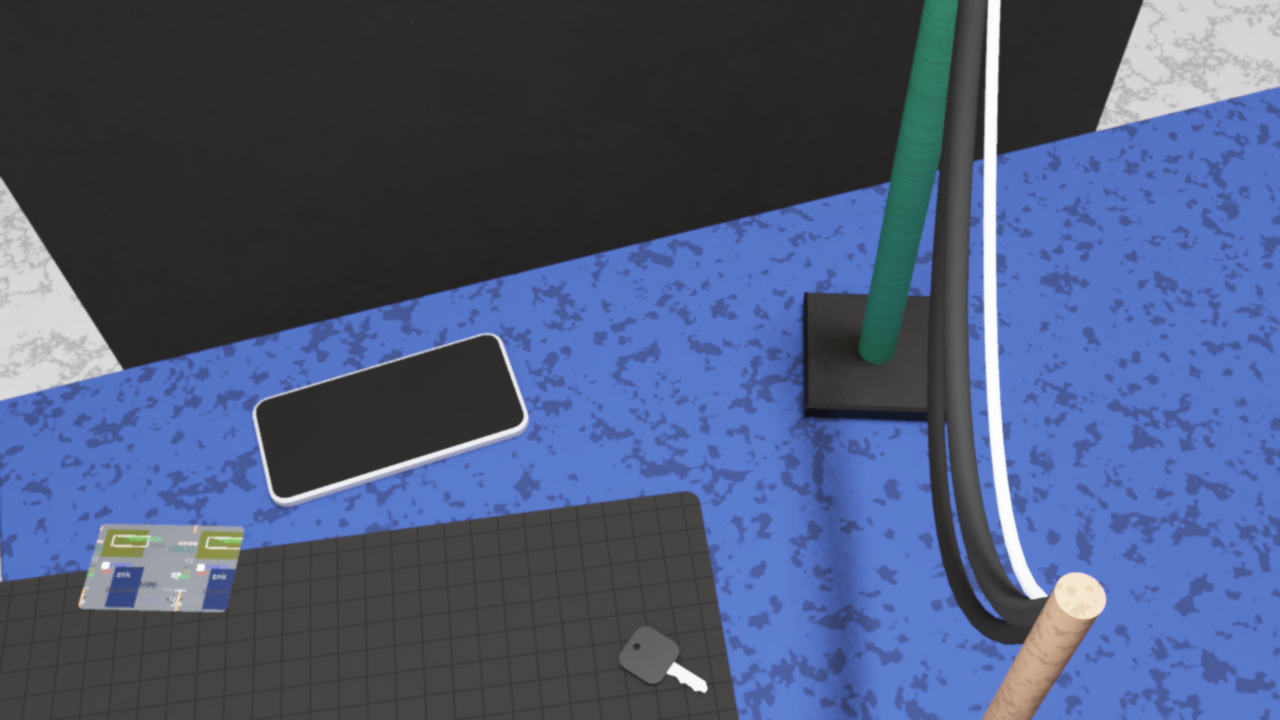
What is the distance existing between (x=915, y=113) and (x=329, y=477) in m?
0.401

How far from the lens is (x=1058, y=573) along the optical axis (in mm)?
763

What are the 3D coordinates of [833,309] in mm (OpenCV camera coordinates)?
(123, -32, 851)

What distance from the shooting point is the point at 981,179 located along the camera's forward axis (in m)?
0.927

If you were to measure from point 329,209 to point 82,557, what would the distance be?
435 mm

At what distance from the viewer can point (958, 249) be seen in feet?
1.831

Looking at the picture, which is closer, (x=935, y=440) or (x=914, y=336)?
(x=935, y=440)

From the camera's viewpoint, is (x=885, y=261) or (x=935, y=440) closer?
(x=935, y=440)

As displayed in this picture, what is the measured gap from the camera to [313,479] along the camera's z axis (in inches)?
31.53

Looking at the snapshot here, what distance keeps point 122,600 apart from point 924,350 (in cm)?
49.8

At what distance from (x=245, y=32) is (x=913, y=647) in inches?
24.87

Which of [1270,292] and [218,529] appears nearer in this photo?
[218,529]

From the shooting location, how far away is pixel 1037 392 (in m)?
0.830

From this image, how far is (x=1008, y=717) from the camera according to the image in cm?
42.3

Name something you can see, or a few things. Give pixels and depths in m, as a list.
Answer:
- card (162, 568): 0.778 m
- key (656, 660): 0.737 m

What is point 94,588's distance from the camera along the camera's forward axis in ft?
2.535

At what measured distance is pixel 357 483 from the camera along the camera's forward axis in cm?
80.3

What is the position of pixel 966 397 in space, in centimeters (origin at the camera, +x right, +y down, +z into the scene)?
(13.2, 1.5, 54.4)
